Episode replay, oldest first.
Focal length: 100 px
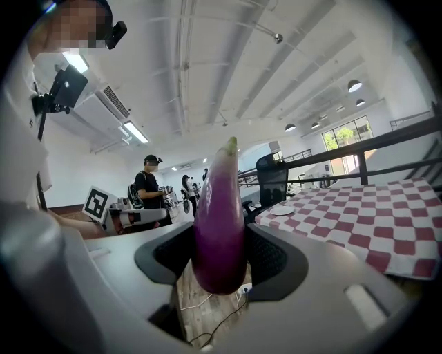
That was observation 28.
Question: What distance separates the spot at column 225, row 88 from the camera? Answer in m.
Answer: 2.60

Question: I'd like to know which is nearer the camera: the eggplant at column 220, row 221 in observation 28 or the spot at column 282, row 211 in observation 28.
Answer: eggplant at column 220, row 221 in observation 28

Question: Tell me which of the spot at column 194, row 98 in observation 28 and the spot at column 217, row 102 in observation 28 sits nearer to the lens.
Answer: spot at column 194, row 98 in observation 28

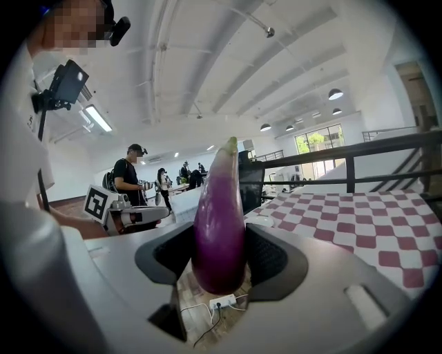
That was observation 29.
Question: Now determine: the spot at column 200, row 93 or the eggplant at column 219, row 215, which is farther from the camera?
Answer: spot at column 200, row 93

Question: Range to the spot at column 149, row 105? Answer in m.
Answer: 2.38

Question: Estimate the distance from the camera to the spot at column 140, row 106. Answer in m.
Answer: 2.42

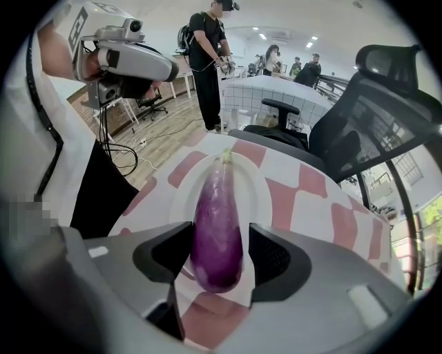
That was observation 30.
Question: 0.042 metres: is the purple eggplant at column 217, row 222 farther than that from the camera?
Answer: yes

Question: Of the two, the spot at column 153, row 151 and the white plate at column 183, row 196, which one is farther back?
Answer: spot at column 153, row 151

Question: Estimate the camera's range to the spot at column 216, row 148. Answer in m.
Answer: 0.21

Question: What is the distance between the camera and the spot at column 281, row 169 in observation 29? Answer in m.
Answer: 5.68

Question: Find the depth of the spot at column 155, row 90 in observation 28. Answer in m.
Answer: 1.93

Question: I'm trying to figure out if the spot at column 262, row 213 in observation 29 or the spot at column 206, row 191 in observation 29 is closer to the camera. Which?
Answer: spot at column 206, row 191 in observation 29

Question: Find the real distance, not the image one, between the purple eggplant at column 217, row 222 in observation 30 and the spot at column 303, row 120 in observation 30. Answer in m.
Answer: 0.82

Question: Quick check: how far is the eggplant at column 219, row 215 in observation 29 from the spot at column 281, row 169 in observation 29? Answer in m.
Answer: 6.64

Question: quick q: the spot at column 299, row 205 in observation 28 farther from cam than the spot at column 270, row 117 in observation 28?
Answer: no

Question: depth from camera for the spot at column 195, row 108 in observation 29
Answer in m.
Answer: 3.73

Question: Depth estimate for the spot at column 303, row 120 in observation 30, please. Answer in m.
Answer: 0.54

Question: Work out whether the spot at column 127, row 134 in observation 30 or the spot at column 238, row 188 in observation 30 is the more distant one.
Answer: spot at column 127, row 134 in observation 30

